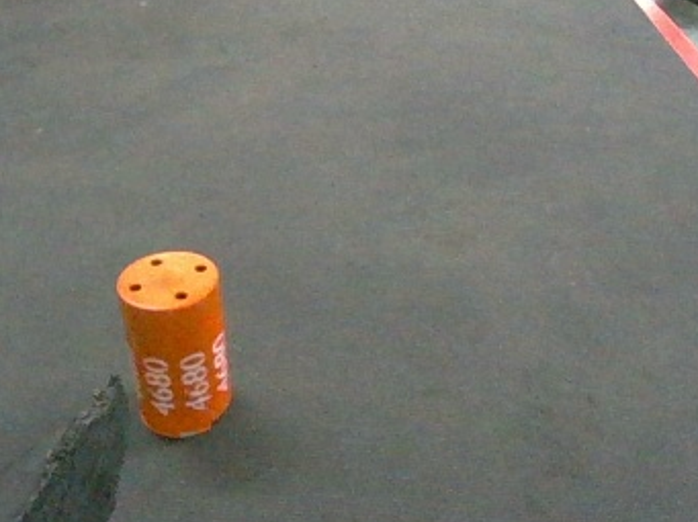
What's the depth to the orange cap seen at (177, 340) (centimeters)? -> 36.5 cm.
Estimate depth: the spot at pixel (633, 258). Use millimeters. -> 547 mm.
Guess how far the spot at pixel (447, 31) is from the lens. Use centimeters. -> 97.9 cm.
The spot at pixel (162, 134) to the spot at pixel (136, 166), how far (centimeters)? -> 6.8 cm.
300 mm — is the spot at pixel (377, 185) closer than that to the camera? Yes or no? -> No.
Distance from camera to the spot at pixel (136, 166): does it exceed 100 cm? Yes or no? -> No.
